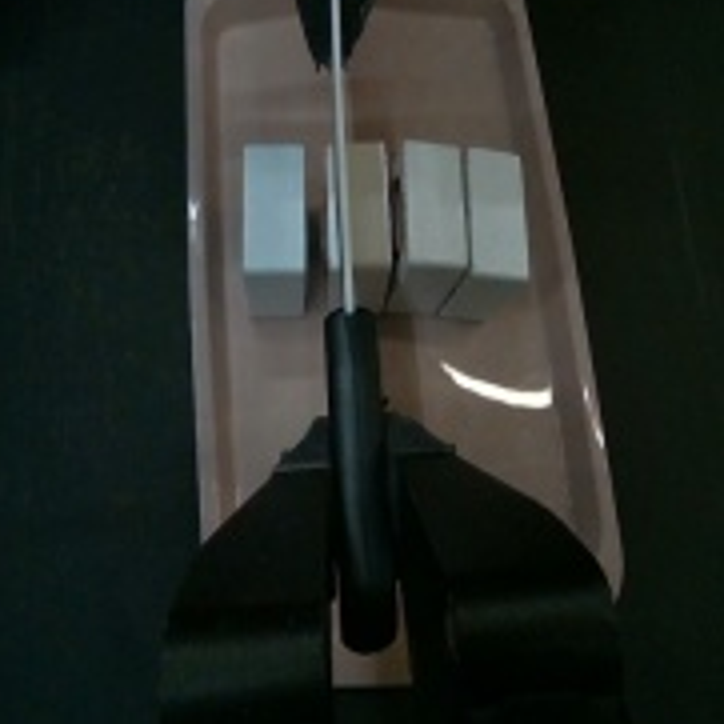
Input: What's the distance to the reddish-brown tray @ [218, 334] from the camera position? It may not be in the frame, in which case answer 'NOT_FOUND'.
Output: About 22.4 cm
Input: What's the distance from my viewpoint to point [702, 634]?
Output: About 22.3 cm
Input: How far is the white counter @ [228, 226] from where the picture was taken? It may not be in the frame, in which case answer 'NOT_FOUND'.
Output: NOT_FOUND
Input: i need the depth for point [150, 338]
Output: About 22.8 cm
